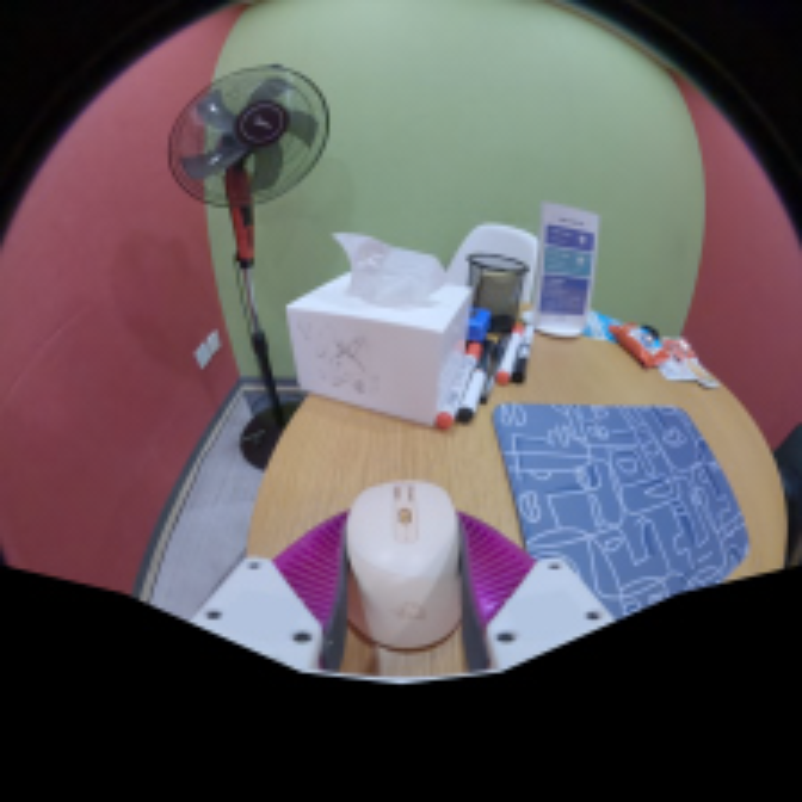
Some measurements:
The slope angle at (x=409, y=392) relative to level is 89 deg.
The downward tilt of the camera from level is 39 deg.
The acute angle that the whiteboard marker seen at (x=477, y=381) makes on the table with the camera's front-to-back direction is 22 deg.
